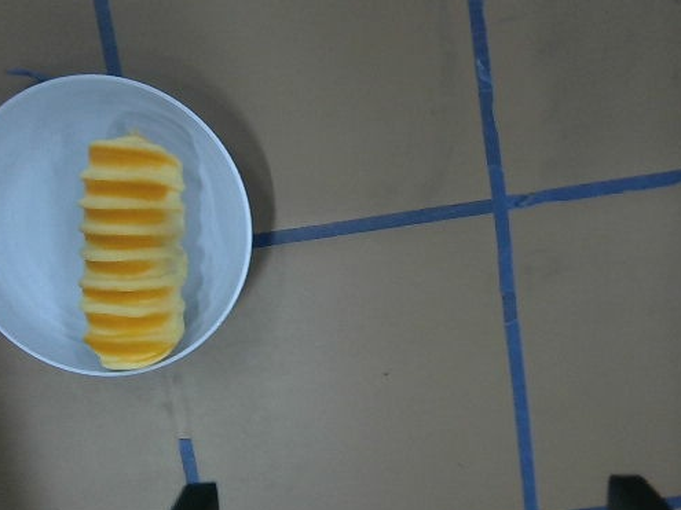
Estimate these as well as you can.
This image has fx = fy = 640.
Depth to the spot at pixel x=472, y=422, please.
45.8 cm
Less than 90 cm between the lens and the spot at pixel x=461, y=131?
yes
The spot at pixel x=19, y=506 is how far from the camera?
48.7 cm
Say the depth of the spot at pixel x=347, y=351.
45.4 cm
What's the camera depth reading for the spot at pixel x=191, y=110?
43.5 cm
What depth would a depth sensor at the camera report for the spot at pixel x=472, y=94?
42.1 cm
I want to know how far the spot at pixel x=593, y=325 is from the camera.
44.2 cm
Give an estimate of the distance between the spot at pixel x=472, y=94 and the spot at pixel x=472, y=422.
23.2 cm
